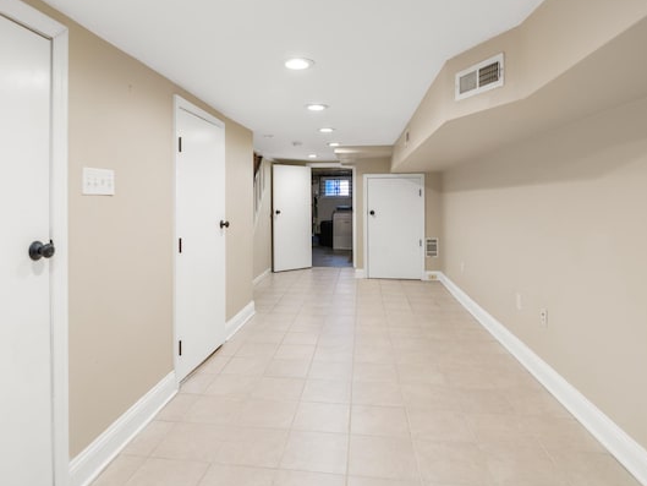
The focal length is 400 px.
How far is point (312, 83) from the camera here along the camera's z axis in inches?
111

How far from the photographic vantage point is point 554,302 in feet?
8.80

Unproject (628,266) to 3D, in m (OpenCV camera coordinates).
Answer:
(1.43, 0.11, 1.98)

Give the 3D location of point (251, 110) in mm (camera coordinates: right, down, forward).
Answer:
(-640, -1161, 3513)

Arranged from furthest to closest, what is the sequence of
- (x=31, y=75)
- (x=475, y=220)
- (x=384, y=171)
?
1. (x=384, y=171)
2. (x=475, y=220)
3. (x=31, y=75)

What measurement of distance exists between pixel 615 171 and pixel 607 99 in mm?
361

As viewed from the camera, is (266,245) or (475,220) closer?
(475,220)

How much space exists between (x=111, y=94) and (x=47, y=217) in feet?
2.51

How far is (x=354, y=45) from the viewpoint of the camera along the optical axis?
7.11 ft

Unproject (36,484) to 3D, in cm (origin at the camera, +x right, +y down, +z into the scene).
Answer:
(-111, 93, 149)

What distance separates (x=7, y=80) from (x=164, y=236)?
4.21 ft

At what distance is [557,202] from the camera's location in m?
2.66

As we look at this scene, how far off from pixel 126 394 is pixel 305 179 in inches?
229

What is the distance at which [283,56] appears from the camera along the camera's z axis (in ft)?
7.53

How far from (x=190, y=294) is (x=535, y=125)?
2.59 m

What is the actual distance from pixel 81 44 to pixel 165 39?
1.31 feet

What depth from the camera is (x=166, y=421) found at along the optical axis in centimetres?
228

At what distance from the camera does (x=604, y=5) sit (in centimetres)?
134

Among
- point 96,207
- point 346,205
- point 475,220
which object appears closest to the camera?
point 96,207

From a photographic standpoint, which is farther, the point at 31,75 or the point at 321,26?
the point at 321,26

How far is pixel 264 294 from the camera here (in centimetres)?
559

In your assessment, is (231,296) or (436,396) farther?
(231,296)

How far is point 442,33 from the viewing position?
2.05 m
